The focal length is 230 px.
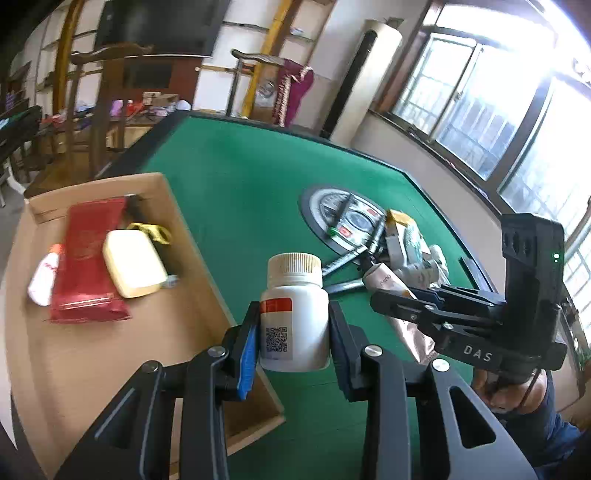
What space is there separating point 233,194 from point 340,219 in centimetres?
17.6

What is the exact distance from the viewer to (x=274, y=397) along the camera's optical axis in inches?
5.01

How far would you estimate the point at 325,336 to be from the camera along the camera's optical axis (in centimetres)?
9.4

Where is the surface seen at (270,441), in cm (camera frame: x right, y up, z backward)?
(-1.9, -15.6, -13.4)

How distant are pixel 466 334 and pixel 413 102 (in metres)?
2.359

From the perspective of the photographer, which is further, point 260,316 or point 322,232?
point 322,232

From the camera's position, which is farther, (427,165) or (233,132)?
(427,165)

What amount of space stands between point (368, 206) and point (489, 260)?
110.5 centimetres

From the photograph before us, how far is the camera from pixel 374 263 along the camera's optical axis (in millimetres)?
314

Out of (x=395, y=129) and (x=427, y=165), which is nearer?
(x=427, y=165)

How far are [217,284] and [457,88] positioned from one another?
1.960 metres

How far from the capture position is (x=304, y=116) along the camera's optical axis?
2.067 meters

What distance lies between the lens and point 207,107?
177.1cm

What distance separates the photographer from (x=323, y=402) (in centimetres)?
17.2

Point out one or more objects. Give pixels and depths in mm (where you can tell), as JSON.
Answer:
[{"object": "yellow clip", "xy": [155, 231], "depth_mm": 206}, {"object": "white pill bottle", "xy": [294, 318], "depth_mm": 92}, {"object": "small white tube", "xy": [43, 279]}, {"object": "cardboard box", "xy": [111, 355]}, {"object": "red packet", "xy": [87, 259]}, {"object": "cream soap-like block", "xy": [133, 257], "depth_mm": 164}]

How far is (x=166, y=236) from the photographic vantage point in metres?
0.219

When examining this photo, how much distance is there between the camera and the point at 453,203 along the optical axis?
119.1 cm

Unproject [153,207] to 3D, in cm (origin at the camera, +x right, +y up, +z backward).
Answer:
(-17.9, 5.3, -24.6)
